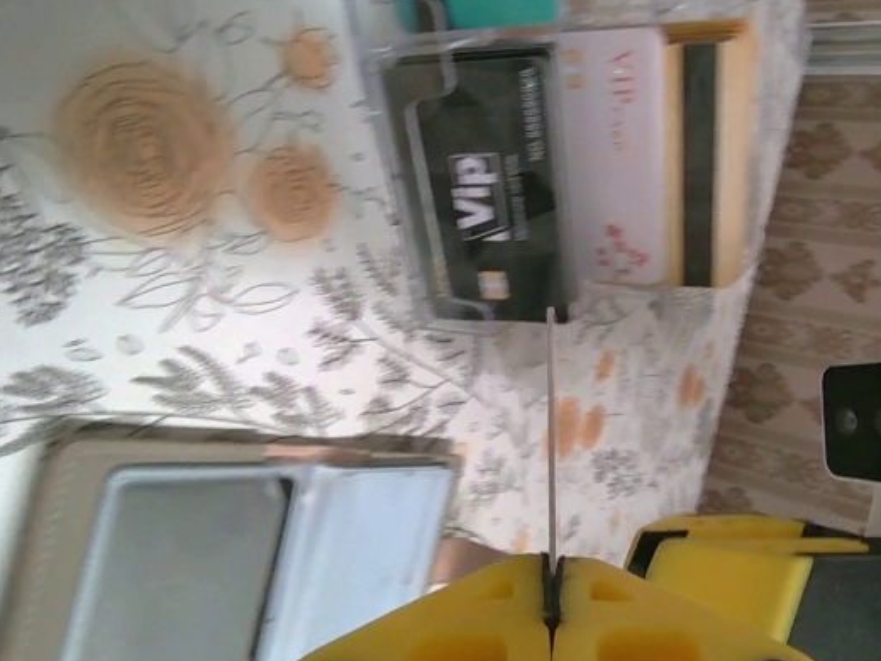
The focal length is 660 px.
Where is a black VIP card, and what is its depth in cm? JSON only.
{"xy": [485, 165], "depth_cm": 21.2}
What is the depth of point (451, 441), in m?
0.285
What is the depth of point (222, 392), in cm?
18.5
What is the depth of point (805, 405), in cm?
70.4
